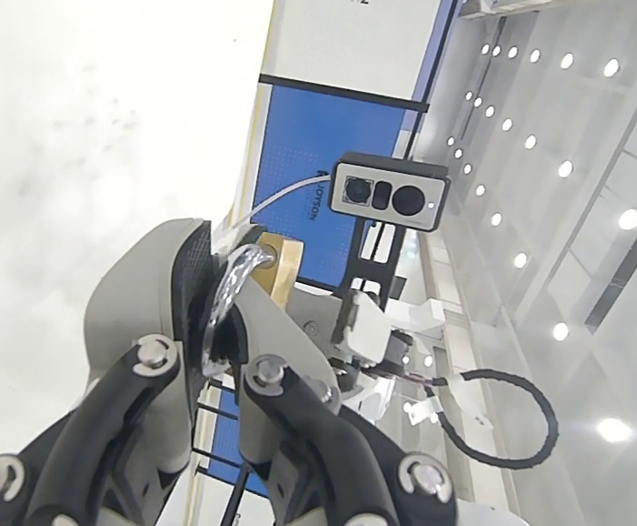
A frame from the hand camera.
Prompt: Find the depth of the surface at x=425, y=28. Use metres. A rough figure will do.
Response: That's 2.7 m.

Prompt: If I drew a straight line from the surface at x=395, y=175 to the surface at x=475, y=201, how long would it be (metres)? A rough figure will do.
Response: Around 7.7 m, point to point.

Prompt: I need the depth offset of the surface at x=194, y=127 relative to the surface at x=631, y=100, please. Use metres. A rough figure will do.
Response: Depth difference is -5.0 m.

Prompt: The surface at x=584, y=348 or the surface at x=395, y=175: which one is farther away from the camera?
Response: The surface at x=584, y=348 sits farther back.

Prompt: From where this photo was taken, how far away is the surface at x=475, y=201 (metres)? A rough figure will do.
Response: Roughly 7.5 m.

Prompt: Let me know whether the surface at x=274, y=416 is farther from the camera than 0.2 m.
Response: No.

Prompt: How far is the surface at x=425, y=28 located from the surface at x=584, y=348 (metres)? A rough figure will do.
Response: About 4.3 m apart.

